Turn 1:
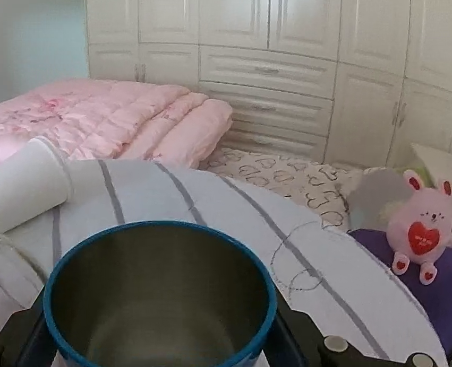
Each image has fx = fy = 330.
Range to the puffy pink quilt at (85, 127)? 95.7 centimeters
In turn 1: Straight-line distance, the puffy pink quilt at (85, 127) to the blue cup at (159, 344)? 96.1 centimeters
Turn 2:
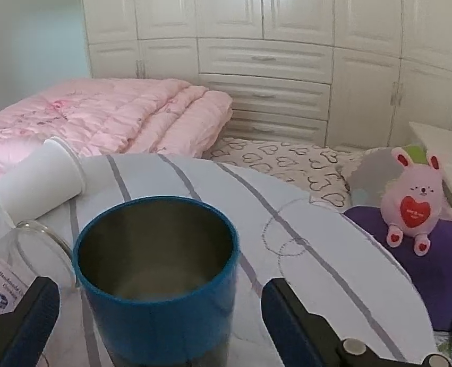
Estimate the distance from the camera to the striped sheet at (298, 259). 26.3 centimeters
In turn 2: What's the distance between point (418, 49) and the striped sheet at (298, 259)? 179.6 centimeters
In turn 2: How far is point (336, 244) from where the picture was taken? 28.0 centimeters
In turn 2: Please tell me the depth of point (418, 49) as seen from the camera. 148.9 centimeters
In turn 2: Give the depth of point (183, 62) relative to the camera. 188.9 centimeters
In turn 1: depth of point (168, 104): 128.5 centimeters
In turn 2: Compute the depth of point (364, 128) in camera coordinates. 178.7 centimeters
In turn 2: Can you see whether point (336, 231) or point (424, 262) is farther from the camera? point (424, 262)
